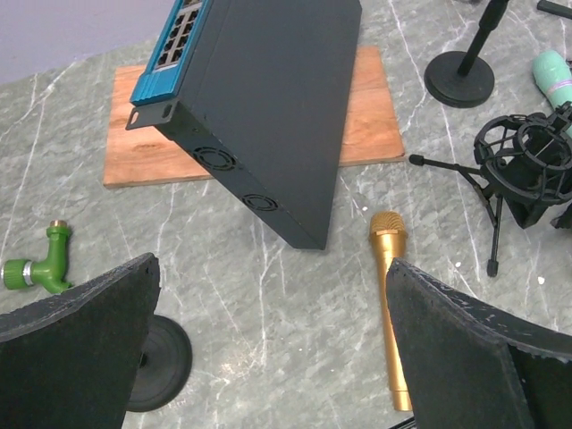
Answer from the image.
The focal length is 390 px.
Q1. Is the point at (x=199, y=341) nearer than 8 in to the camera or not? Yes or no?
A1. no

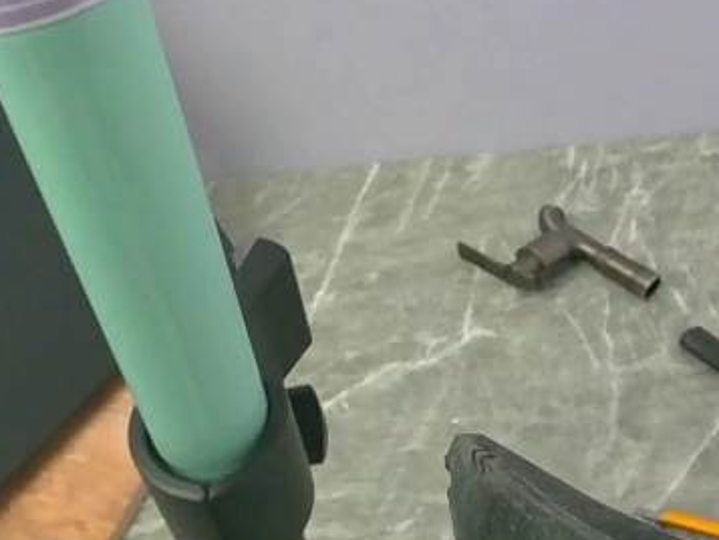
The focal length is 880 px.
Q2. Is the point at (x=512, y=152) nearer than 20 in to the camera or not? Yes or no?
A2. no

